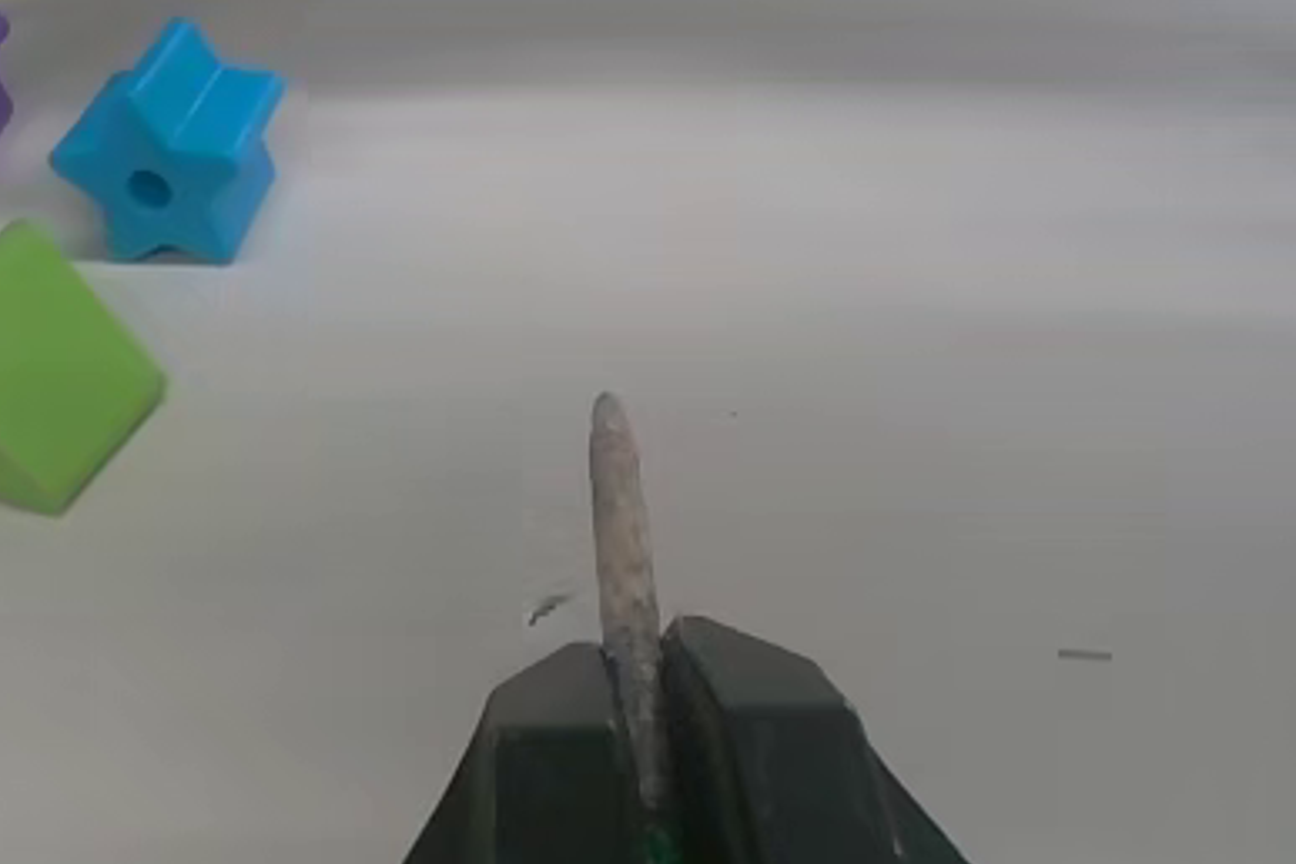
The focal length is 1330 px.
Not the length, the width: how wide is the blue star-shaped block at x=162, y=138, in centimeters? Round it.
~3 cm.
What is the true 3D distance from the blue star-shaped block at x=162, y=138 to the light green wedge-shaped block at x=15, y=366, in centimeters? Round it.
~5 cm.
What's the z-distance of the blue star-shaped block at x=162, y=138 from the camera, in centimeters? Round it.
~21 cm.
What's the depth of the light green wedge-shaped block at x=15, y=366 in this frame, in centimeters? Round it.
~18 cm.
